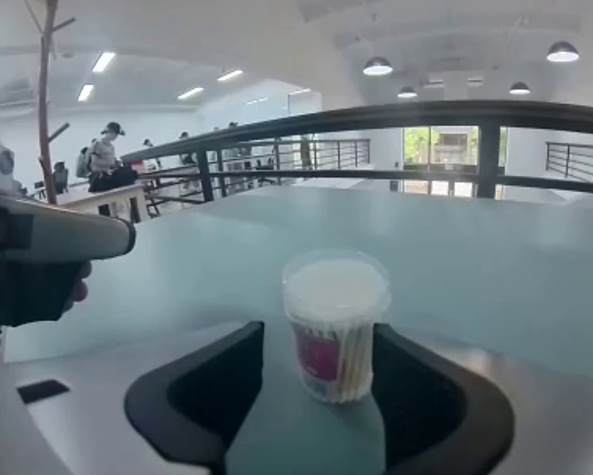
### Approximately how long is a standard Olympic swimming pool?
A standard Olympic swimming pool is 50 metres long.

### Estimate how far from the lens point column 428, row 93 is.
4.79 meters, roughly.

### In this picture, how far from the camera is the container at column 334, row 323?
0.11 meters, roughly.

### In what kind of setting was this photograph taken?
It was taken in a large, bright indoor space with white walls and dark railings.

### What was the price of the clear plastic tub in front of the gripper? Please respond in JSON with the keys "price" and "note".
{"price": null, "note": "The price cannot be determined from the photograph."}

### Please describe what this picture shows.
A clear plastic tub filled with thin white sticks stands on a pale surface between two black gripper jaws, with dark railings and several people in a bright hall beyond.

